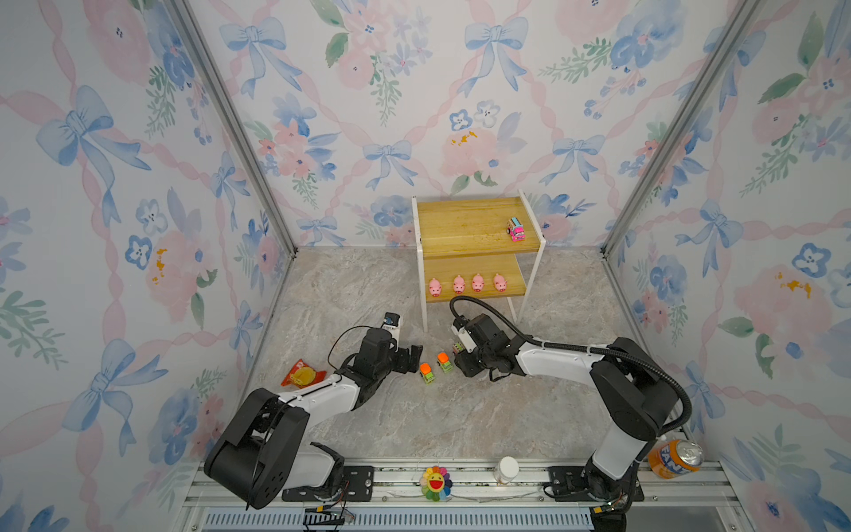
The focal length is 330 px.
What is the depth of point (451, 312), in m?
0.810
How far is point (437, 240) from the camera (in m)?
0.789
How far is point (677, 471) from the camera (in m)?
0.711
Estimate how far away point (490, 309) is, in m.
0.688
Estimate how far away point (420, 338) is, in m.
0.997
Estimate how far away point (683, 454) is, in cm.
69.6
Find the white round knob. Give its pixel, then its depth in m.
(507, 469), 0.708 m
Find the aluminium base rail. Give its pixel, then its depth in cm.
(643, 498), 73.2 cm
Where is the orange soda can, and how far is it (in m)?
(677, 457), 0.694 m
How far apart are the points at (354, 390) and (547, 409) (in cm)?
52.6
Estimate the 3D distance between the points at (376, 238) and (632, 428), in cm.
97.3
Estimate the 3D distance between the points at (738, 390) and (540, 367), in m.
0.485
